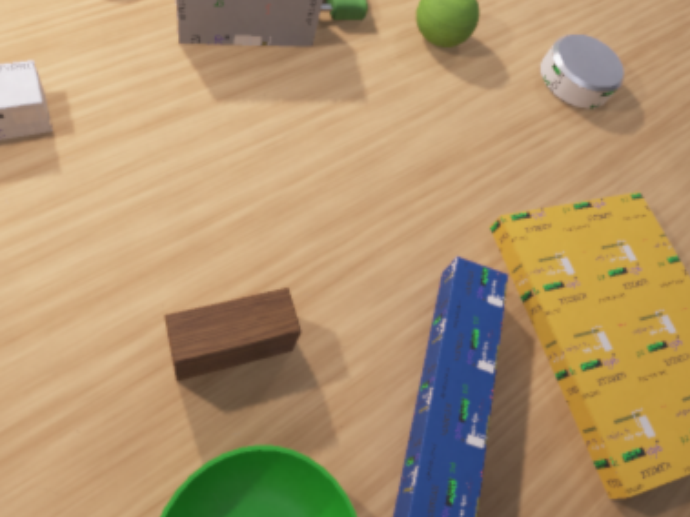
How far would I have to move to get from point (173,201) to the plug at (345,0) in a straight line?
Answer:
It's about 0.291 meters.
distance from camera to point (301,459)?
Answer:
I'd say 0.377 meters.
Guess how far the plug at (345,0) is from the lens.
Answer:
It's roughly 0.586 meters from the lens.
Please report the distance between the lens and point (15,486).
Answer:
I'd estimate 0.365 meters.
Depth comparison between point (328,39) and point (110,181): which is farther?
Answer:
The farther one is point (328,39).
What distance is point (490,357) from the camera at?
Answer:
The depth is 0.434 meters.
From this vantage point, how far off is point (190,359)?
Answer:
It's about 0.373 meters away.
